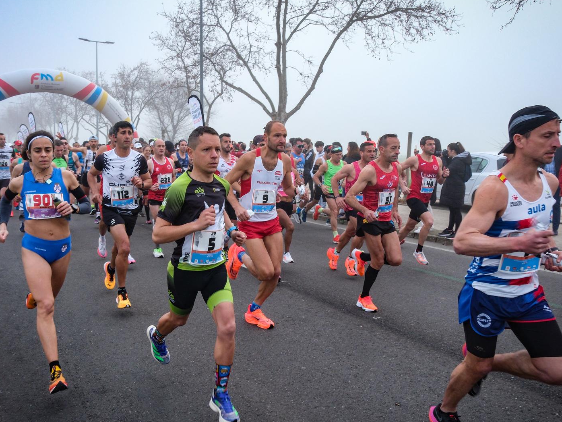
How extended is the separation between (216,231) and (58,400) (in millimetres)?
1863

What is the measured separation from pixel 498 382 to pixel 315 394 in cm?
158

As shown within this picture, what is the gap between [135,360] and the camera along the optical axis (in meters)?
4.18

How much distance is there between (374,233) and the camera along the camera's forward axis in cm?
598

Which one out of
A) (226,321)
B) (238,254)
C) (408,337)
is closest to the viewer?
(226,321)

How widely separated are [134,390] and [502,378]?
3.12 meters

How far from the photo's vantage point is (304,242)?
10.4m

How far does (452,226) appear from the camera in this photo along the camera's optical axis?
10.8m

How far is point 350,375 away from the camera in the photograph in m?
3.96

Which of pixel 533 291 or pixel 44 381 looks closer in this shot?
pixel 533 291

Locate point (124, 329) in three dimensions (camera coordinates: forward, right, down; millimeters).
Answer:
(4945, -1756, 1329)

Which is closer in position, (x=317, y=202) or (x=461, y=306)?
(x=461, y=306)

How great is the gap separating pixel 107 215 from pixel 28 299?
2175 millimetres

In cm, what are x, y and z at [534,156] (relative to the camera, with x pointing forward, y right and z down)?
(285, 151, -32)

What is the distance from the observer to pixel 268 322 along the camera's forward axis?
5.07 m

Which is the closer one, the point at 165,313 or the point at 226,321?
the point at 226,321

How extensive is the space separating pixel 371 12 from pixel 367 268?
1662 centimetres

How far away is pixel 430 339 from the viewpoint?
4.80 metres

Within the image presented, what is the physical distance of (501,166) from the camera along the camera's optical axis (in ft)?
49.1

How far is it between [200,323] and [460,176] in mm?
7852

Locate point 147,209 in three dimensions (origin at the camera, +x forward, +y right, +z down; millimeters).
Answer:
(13867, -4185, -35)

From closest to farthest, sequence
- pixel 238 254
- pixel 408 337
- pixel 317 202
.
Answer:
pixel 408 337 < pixel 238 254 < pixel 317 202

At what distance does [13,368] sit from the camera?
3.99 m
